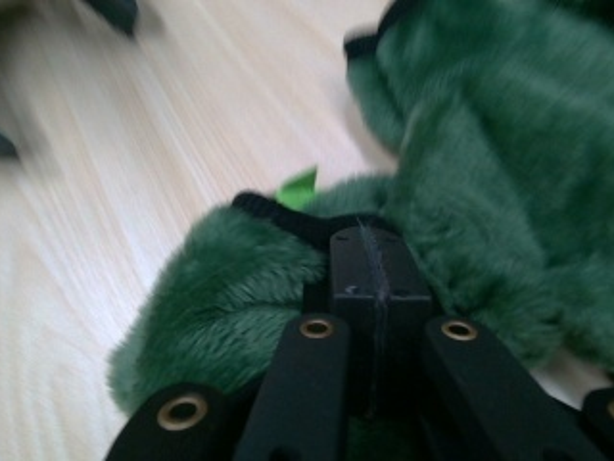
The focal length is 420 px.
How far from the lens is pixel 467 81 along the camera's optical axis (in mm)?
104

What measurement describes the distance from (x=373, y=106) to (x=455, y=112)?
0.180ft

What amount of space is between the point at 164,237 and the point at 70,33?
141mm

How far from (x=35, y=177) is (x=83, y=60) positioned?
0.069 metres

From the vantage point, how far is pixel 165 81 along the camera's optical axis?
195mm

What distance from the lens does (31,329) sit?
14.8 centimetres

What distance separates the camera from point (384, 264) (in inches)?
3.34

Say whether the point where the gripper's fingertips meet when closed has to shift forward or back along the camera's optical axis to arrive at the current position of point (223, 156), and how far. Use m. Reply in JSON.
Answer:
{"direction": "forward", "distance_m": 0.060}

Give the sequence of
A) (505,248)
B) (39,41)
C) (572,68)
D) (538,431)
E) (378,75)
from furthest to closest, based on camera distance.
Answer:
(39,41) > (378,75) > (572,68) > (505,248) > (538,431)

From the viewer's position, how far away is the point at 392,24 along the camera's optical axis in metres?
0.143

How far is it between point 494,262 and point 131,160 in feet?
0.485

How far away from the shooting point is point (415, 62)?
135 millimetres

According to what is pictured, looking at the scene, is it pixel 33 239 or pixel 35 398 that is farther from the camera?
pixel 33 239

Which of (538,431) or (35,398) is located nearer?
(538,431)

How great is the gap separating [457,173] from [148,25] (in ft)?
0.622

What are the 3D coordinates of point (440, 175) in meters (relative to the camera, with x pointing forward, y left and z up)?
(0.096, -0.031, 0.013)

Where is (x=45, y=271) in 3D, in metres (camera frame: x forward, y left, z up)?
(0.158, 0.097, -0.015)

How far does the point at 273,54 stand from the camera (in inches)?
7.63

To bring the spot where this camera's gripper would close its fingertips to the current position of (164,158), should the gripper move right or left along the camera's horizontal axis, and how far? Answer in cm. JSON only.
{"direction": "left", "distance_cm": 7.2}

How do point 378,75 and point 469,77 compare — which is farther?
point 378,75

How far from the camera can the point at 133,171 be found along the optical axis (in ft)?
0.570

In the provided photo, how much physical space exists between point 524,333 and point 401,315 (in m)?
0.032

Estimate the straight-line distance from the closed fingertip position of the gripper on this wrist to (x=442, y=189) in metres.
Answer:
0.030

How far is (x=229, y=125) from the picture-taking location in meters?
0.178

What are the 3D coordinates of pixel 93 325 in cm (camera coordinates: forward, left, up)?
(14.6, 7.4, -3.3)

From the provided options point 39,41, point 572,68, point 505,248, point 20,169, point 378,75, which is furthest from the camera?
point 39,41

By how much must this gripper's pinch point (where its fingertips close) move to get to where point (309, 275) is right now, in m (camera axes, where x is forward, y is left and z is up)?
(-0.018, 0.012, -0.004)
